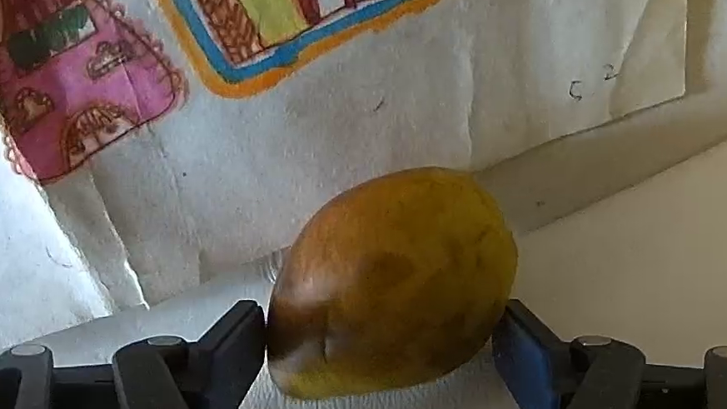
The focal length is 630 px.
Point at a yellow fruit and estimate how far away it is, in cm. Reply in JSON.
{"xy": [395, 284], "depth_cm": 11.2}
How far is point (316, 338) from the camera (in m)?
0.117
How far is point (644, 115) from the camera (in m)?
0.184
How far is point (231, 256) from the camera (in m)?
0.163
